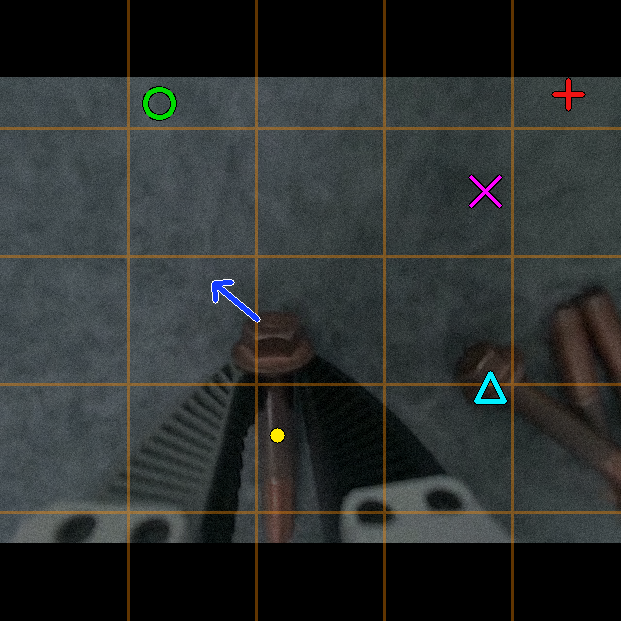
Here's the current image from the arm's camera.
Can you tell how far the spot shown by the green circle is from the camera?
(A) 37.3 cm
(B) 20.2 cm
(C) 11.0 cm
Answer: C
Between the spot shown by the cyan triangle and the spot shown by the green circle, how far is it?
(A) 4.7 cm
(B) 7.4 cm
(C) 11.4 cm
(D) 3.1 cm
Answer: C
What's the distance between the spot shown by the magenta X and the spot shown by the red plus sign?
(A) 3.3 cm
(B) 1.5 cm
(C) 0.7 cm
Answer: A
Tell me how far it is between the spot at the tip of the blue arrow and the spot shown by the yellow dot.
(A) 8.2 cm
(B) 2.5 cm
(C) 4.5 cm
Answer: C
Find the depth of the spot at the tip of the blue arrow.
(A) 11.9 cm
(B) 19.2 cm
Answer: A
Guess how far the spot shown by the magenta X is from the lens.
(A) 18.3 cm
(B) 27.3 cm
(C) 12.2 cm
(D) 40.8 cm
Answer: C
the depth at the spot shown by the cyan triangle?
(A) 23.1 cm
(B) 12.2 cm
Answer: B
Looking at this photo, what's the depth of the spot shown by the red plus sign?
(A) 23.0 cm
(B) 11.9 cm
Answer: B
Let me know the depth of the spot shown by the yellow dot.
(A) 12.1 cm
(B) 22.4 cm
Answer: A
